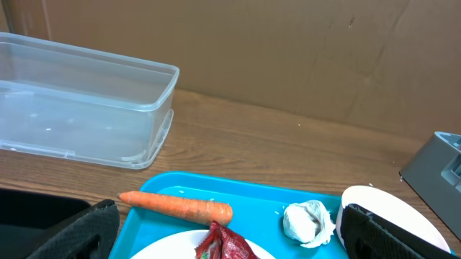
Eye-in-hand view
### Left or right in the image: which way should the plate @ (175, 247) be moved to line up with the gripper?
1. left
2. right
2.

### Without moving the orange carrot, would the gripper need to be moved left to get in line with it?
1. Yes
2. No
1.

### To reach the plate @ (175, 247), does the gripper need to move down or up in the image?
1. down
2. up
1.

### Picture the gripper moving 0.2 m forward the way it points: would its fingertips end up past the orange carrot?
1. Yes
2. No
1.

